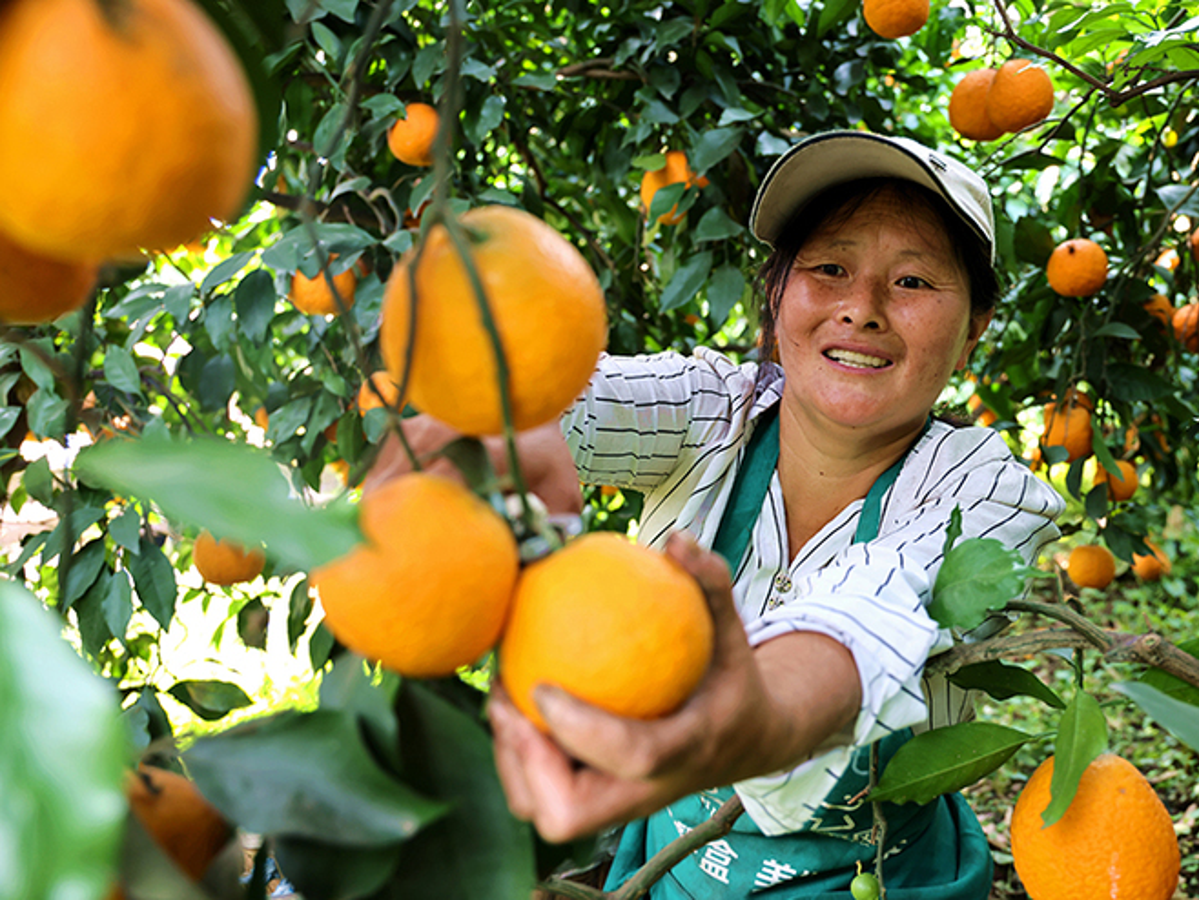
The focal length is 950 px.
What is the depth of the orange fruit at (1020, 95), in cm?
161.8
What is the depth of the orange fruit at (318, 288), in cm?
132.3
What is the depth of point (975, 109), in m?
1.67
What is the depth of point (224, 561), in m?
1.32
